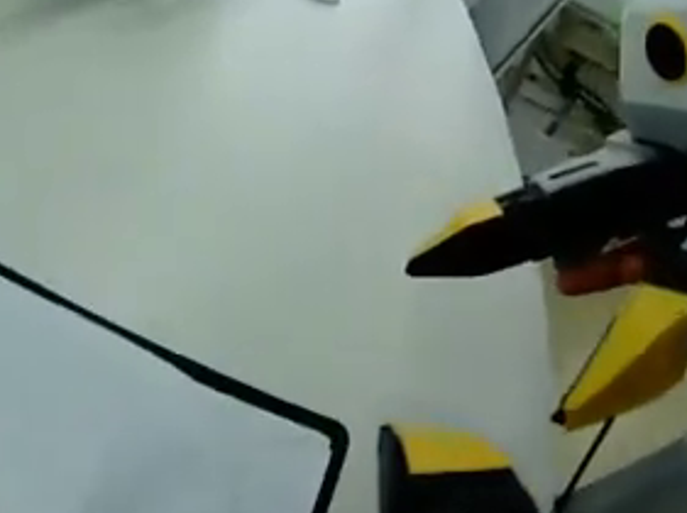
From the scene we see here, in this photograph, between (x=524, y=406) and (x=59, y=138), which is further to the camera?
(x=59, y=138)

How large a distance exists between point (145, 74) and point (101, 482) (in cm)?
36.0

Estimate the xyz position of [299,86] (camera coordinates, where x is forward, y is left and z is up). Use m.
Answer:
(0.476, 0.038, 0.162)

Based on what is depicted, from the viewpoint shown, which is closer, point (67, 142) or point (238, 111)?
point (67, 142)

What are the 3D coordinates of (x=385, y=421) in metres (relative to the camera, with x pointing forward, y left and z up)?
(0.243, -0.024, -0.079)

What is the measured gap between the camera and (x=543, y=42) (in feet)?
6.378

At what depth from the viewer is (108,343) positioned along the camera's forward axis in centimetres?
20.8

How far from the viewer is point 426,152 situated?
455 mm

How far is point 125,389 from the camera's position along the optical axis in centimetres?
19.5

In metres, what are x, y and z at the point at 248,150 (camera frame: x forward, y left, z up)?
(0.370, 0.069, 0.079)

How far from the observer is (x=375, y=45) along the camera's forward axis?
0.641 m

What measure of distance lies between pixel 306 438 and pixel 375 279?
124 millimetres

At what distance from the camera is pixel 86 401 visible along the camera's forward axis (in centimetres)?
18.5

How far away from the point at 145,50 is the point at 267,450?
0.407 m

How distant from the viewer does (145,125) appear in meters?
0.353

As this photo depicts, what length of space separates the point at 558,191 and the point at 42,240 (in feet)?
0.853

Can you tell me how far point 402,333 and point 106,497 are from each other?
17.8 centimetres

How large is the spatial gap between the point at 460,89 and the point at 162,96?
0.384m

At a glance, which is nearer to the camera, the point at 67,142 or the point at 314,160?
the point at 67,142

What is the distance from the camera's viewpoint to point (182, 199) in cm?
30.7

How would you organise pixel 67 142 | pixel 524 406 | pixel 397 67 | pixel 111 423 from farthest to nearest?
pixel 397 67
pixel 67 142
pixel 524 406
pixel 111 423

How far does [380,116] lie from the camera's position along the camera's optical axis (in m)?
0.480

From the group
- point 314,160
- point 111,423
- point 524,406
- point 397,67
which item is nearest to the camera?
point 111,423
